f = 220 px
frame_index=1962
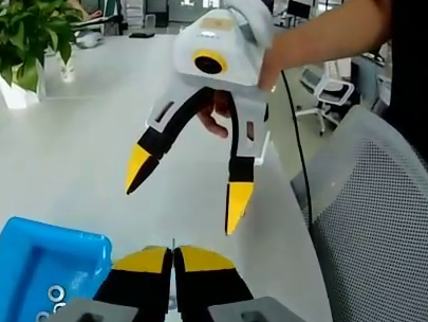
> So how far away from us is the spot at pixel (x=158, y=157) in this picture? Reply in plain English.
Depth: 8.3 in.
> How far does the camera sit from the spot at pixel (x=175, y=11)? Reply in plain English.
Its depth is about 176.0 in.
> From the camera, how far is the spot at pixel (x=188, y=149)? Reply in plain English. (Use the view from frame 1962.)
I'd say 14.8 in.
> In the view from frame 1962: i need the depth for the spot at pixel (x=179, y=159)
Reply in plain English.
Estimated at 13.9 in.
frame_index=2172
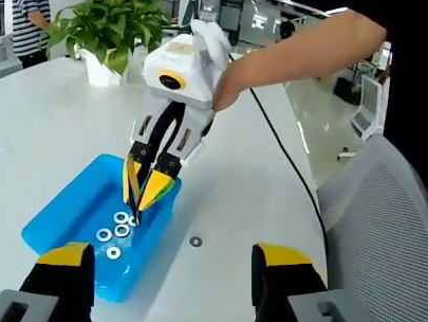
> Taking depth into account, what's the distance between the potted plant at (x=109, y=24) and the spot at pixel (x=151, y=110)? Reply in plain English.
That's roughly 15.1 in.
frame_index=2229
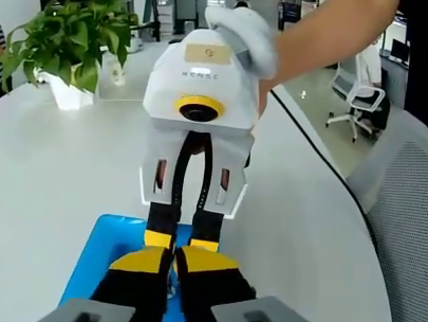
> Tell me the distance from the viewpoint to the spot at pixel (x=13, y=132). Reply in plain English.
I'd say 16.0 in.
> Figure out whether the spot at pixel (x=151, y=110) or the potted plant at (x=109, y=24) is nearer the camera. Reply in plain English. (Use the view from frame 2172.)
Looks like the spot at pixel (x=151, y=110).
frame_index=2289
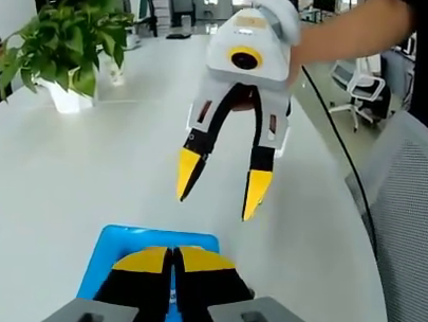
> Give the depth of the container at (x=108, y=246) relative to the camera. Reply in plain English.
About 8.1 in.
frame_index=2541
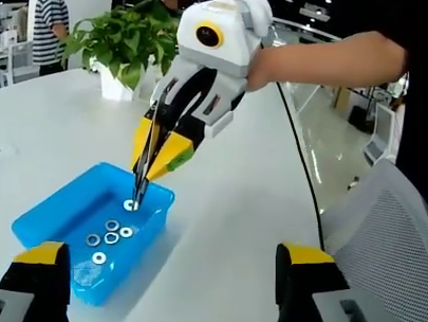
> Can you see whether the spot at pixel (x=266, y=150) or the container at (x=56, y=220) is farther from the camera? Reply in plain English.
Probably the spot at pixel (x=266, y=150).
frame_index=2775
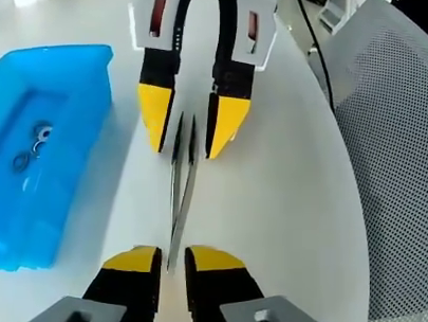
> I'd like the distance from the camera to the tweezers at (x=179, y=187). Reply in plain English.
The depth is 5.8 in.
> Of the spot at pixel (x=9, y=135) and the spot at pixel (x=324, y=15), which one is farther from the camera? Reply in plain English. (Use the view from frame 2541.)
Probably the spot at pixel (x=324, y=15).
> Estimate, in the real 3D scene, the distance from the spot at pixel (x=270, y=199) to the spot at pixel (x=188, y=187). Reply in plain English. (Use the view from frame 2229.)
Estimated: 4.7 in.
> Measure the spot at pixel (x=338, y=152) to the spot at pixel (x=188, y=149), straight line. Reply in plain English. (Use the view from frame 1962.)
Somewhere around 9.5 in.
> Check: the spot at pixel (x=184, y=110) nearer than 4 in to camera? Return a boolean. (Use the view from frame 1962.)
False
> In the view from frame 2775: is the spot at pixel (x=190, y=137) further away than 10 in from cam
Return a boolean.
False
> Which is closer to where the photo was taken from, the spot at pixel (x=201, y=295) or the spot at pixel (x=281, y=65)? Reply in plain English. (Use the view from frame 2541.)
The closer one is the spot at pixel (x=201, y=295).
